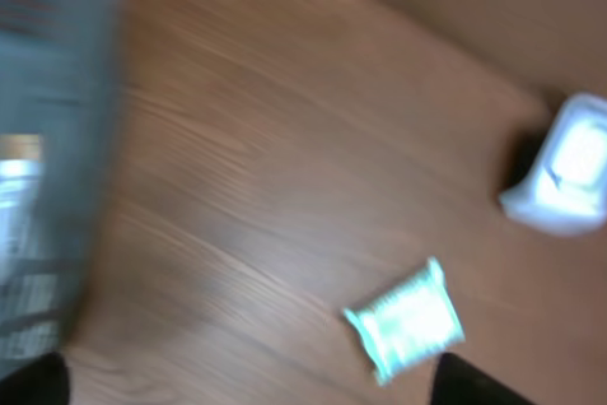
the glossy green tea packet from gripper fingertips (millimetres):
419
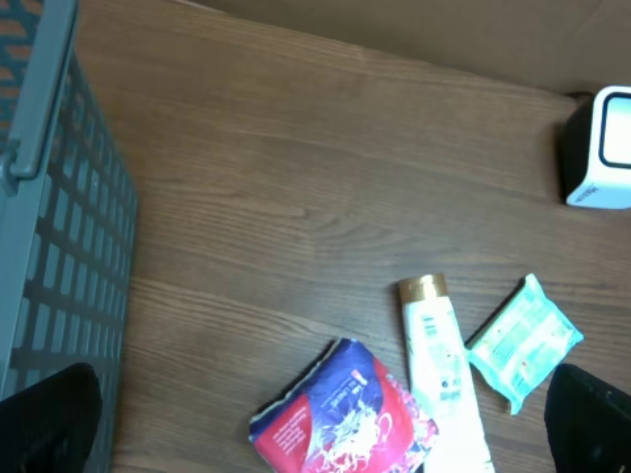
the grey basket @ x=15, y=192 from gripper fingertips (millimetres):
184
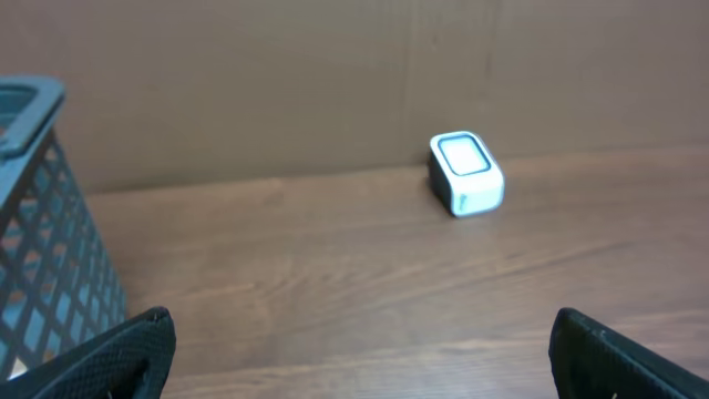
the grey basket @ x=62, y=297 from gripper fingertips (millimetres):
284
